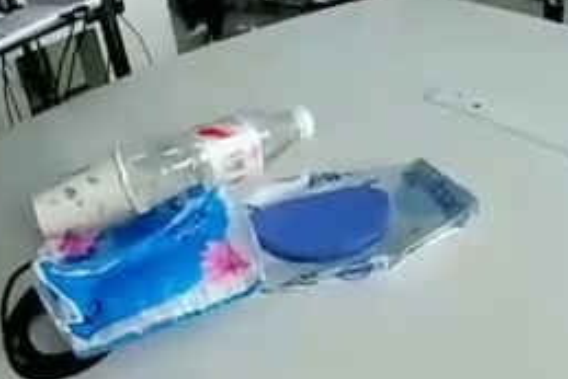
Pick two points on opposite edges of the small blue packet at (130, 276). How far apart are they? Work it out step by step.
Physical size: about 14.0 cm
Endpoints: (47, 306), (252, 235)
Size in the image = sqrt((252 - 47)^2 + (306 - 235)^2) = 217 px
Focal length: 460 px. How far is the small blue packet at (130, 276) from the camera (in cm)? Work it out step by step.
Distance from the camera = focal length * physical size / size in the image = 460 * 14.0 / 217 = 29.7 cm
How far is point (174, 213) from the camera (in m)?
0.308
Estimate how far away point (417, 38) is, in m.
0.708
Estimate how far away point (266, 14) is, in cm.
389.8
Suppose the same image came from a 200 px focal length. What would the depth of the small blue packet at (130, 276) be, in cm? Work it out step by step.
Distance from the camera = focal length * physical size / size in the image = 200 * 14.0 / 217 = 12.9 cm
